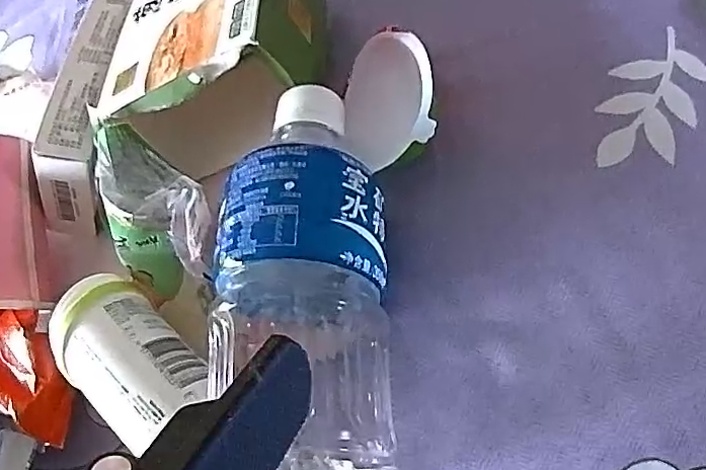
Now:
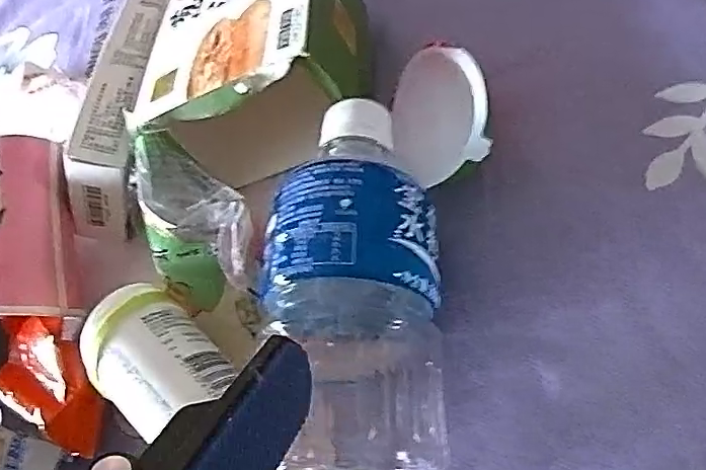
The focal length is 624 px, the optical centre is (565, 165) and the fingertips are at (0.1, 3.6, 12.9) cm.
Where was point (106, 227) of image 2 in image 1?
[76, 221]
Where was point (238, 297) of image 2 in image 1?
[198, 284]
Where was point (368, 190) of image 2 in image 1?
[313, 173]
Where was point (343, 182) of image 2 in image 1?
[288, 166]
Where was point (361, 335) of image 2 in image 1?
[305, 318]
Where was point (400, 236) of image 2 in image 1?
[344, 217]
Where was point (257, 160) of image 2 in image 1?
[217, 149]
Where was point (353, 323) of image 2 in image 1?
[307, 306]
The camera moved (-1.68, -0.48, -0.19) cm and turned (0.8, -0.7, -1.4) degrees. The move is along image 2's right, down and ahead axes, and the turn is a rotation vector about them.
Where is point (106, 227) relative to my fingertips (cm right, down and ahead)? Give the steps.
Match in image 1: (76, 221)
Lens distortion: too large to triangulate
Estimated depth ≈ 24.8 cm
Right of the camera ≈ -22.9 cm
Down from the camera ≈ 3.1 cm
Offset = (right, down, depth) − fingertips = (-22.9, 3.1, 24.8) − (0.1, 3.6, 12.9) = (-23.0, -0.5, 11.9) cm
Between the fingers? no
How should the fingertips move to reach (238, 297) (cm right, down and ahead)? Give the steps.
Match in image 1: (198, 284)
Lens distortion: too large to triangulate
Estimated depth ≈ 22.2 cm
Right of the camera ≈ -13.1 cm
Down from the camera ≈ 5.3 cm
Offset = (right, down, depth) − fingertips = (-13.1, 5.3, 22.2) − (0.1, 3.6, 12.9) = (-13.2, 1.7, 9.3) cm
Between the fingers? no
